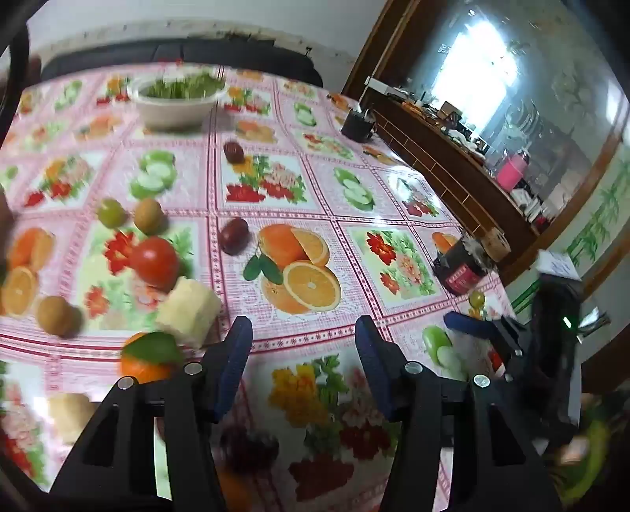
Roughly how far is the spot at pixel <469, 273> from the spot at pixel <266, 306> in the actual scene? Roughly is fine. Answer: It's about 219 mm.
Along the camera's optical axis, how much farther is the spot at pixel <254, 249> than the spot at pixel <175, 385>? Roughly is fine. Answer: by 126 mm
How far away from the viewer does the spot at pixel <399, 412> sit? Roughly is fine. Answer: 63 mm, roughly.
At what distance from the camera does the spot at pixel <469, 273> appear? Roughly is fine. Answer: Close to 225 mm.
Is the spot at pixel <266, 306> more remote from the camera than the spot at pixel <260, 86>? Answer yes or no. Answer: No.
